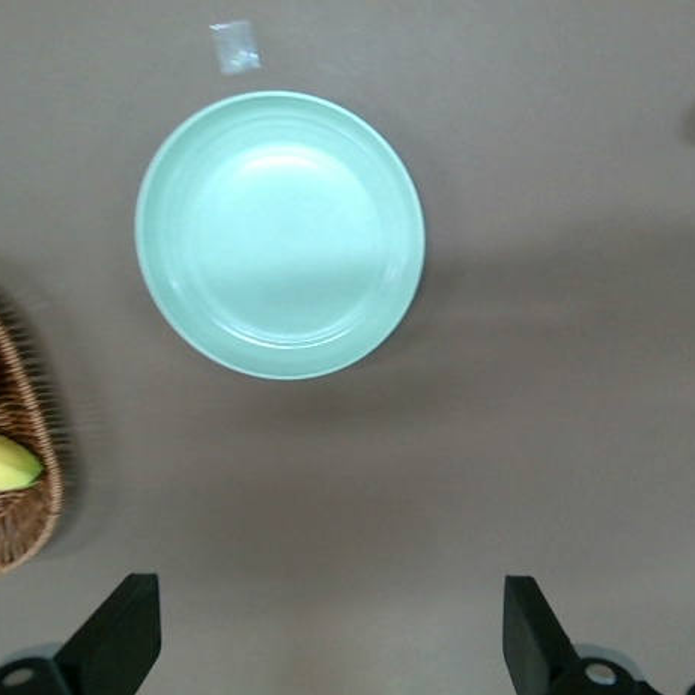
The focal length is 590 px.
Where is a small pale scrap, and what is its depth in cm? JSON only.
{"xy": [236, 51], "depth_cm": 38.6}
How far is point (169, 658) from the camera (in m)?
0.555
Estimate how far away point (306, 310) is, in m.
0.438
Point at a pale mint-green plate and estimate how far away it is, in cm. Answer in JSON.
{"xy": [280, 233], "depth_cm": 42.0}
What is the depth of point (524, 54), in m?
0.390
